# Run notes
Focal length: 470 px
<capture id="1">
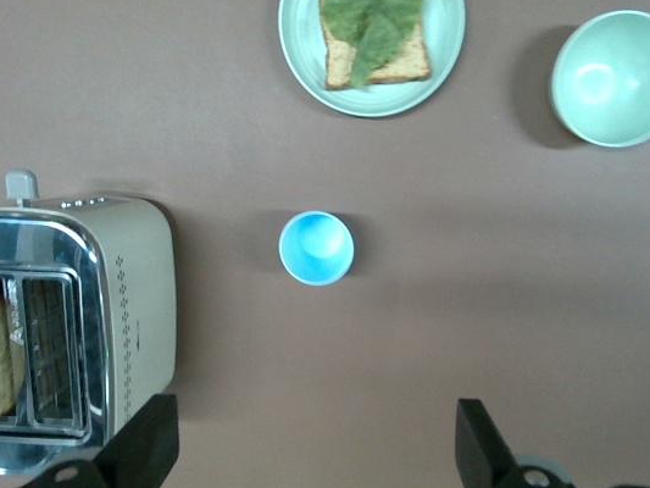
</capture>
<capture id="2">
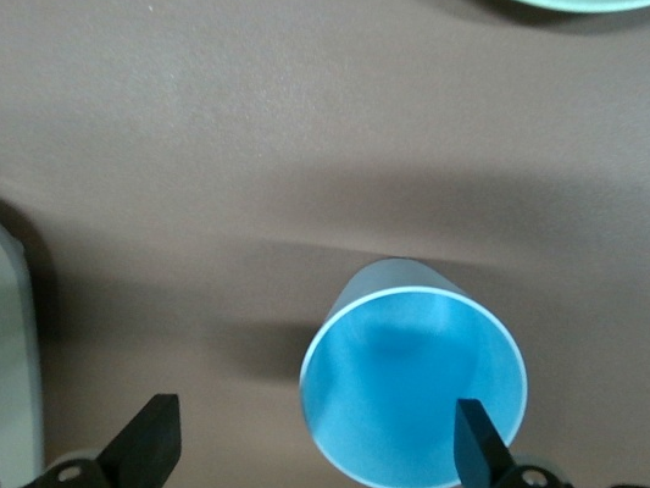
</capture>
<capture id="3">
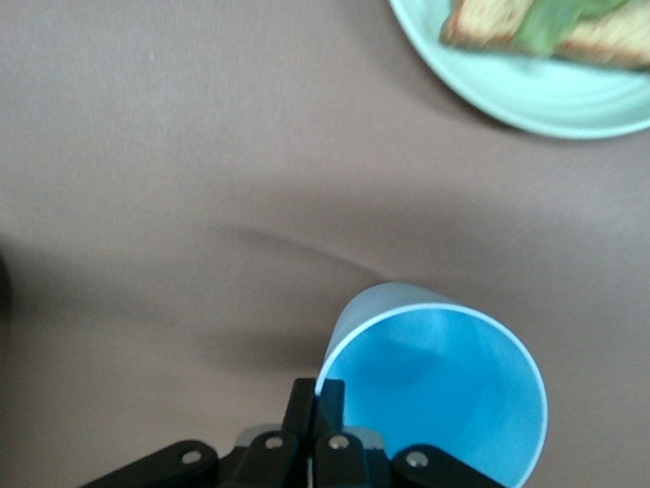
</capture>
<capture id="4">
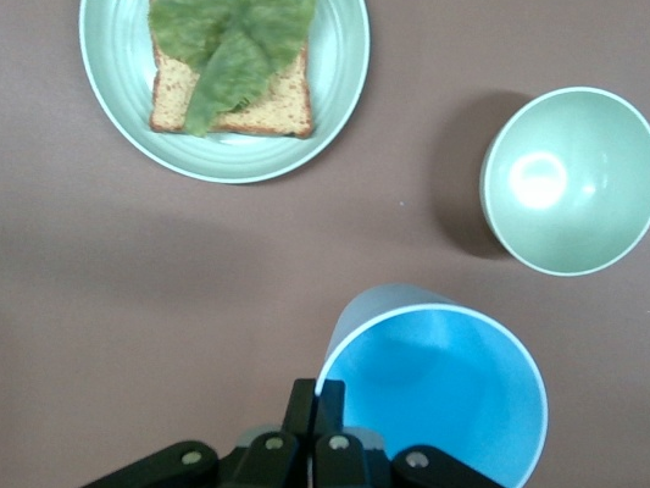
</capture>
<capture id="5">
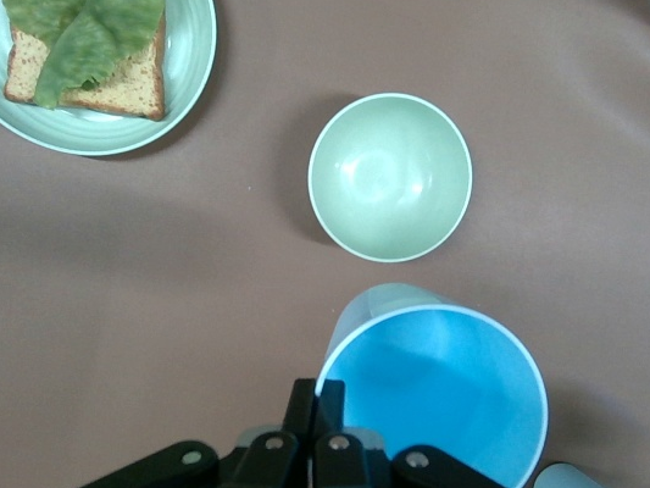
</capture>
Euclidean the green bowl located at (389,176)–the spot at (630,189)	251 millimetres
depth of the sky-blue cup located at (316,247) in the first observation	569 millimetres
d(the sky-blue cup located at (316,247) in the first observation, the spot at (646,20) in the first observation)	421 millimetres
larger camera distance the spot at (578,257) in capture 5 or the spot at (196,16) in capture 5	the spot at (578,257) in capture 5
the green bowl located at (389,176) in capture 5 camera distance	421 millimetres
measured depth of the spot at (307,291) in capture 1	588 millimetres
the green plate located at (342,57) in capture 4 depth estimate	351 millimetres
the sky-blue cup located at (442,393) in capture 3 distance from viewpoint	206 millimetres
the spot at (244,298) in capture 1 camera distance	595 millimetres
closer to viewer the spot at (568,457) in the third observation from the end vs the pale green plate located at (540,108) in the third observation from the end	the pale green plate located at (540,108) in the third observation from the end
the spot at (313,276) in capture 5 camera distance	438 millimetres
